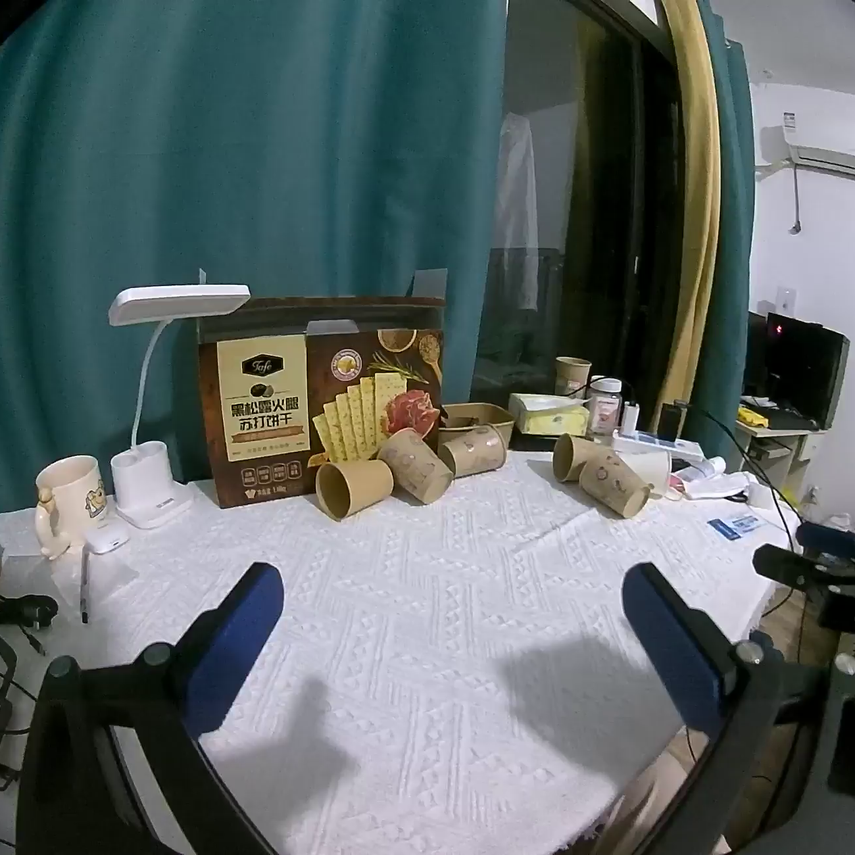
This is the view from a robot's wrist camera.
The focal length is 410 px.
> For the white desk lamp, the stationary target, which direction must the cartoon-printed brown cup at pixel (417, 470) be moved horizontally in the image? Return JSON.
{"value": "left"}
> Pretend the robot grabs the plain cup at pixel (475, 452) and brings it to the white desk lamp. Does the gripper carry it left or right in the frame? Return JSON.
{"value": "left"}
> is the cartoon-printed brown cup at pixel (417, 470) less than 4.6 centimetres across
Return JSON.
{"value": false}
